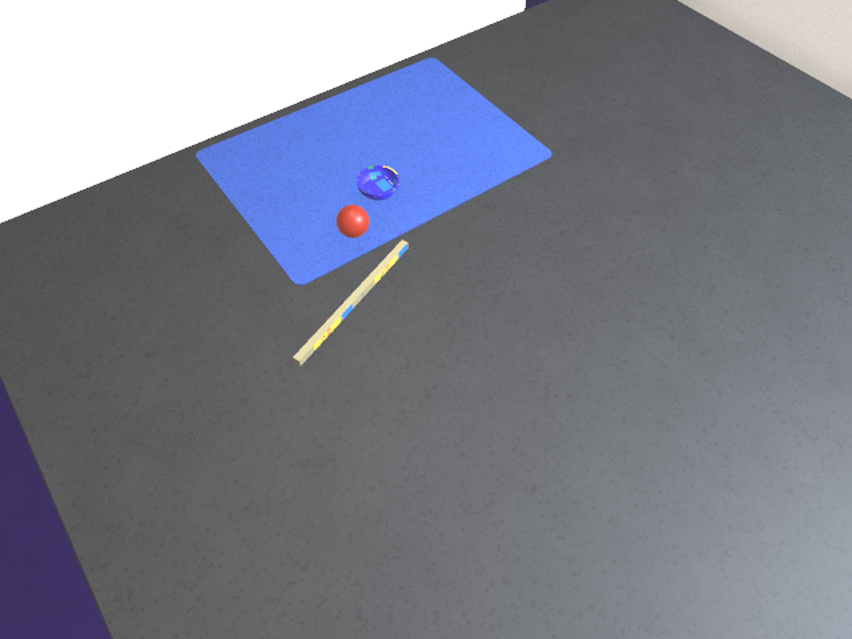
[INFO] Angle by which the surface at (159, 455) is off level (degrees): 0 degrees
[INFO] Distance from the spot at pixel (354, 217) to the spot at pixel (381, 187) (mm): 104mm
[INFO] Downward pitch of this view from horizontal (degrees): 55 degrees
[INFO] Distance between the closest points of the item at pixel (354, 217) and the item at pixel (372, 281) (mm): 44mm
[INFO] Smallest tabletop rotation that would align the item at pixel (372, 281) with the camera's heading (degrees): 31 degrees
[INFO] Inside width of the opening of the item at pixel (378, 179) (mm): 55mm
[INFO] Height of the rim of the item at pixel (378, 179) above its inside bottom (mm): 16mm
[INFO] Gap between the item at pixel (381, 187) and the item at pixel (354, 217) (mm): 35mm
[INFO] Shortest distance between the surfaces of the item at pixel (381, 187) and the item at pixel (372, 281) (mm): 77mm
